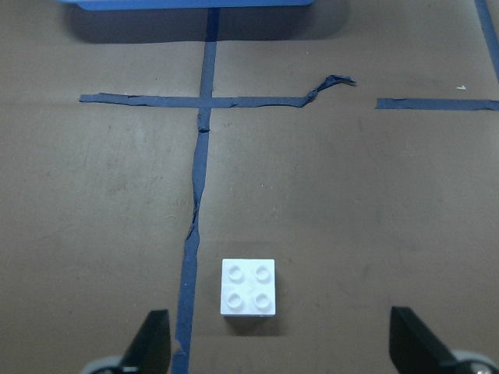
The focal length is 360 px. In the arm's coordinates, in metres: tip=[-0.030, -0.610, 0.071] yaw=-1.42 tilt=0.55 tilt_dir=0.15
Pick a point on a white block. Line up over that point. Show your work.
White block: pixel (248, 280)
Spot straight below the gripper: (271, 328)
Offset right in the picture: about -0.013 m
Offset up in the picture: about 0.025 m
Picture right, in the arm's axes = (cos(yaw), sin(yaw)) = (cos(-1.42), sin(-1.42)) = (0.150, -0.989)
Picture up, in the arm's axes = (-sin(yaw), cos(yaw)) = (0.989, 0.150)
Move = offset right * picture right + offset up * picture up = -0.013 * (0.150, -0.989) + 0.025 * (0.989, 0.150) = (0.023, 0.017) m
Target = tip + move = (-0.030, -0.610) + (0.023, 0.017) = (-0.007, -0.593) m
Distance to move = sqrt(0.023^2 + 0.017^2) = 0.029 m
Lined up before moving (within 0.02 m)? 0.029 >= 0.02, so no
